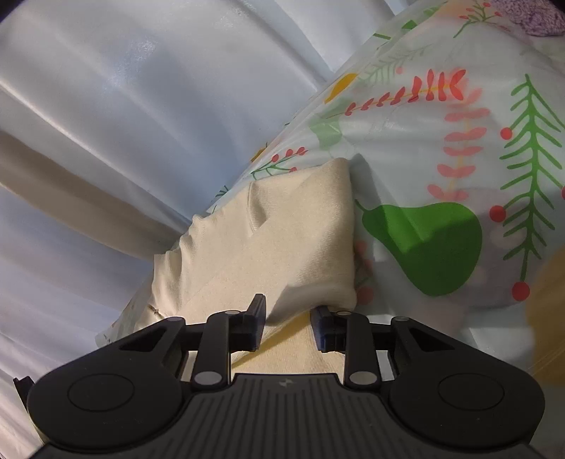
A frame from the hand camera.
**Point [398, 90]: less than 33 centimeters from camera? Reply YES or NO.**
YES

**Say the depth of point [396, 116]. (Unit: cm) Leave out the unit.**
18.9

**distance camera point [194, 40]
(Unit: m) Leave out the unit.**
0.263

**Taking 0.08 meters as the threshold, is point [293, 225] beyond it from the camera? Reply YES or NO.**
YES

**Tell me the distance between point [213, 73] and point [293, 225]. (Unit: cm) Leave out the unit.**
27.4

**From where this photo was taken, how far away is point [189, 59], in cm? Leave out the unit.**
28.2

